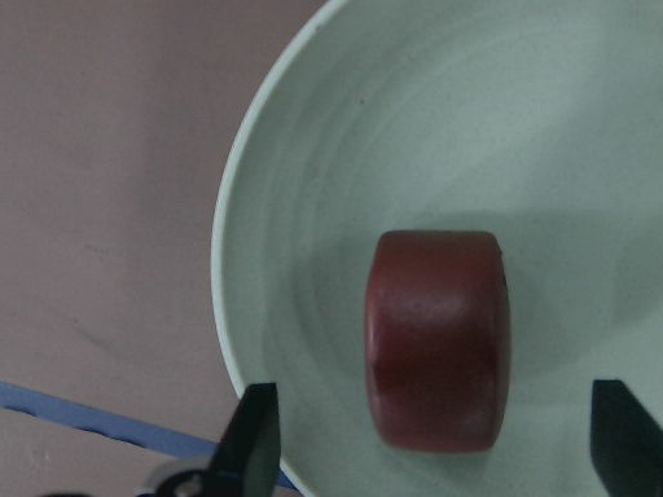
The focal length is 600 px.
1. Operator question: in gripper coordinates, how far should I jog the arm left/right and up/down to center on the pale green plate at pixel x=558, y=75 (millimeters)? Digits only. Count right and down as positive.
(35, -88)
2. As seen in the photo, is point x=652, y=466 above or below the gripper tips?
Below
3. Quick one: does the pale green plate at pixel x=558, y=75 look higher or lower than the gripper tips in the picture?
Higher
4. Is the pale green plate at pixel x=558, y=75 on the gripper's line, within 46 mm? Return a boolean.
False
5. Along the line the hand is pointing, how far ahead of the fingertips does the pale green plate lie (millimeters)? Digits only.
13
